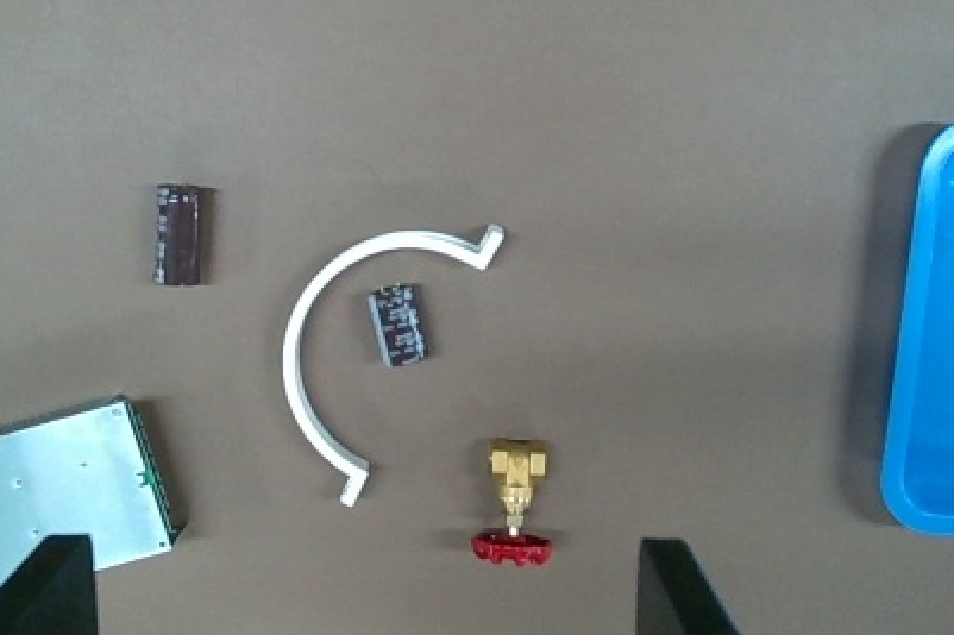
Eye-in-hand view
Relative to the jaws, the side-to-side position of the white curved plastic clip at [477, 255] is 4.2 cm to the right.
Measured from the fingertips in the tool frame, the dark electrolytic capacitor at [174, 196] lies 14.2 cm to the left, 5.4 cm up and 40.3 cm forward.
